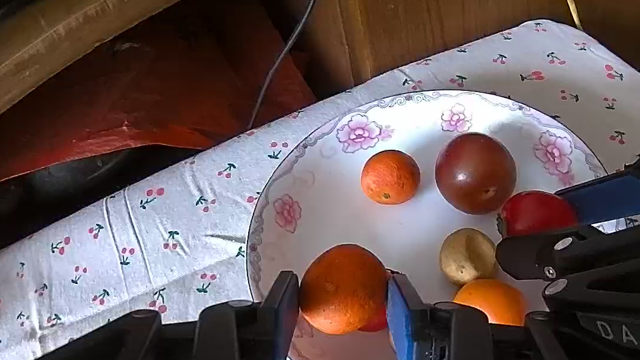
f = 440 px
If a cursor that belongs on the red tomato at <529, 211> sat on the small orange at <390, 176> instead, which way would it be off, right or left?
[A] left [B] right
A

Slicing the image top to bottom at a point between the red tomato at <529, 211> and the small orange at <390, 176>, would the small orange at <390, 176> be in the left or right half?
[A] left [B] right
A

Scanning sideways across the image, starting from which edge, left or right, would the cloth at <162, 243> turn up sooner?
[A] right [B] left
B

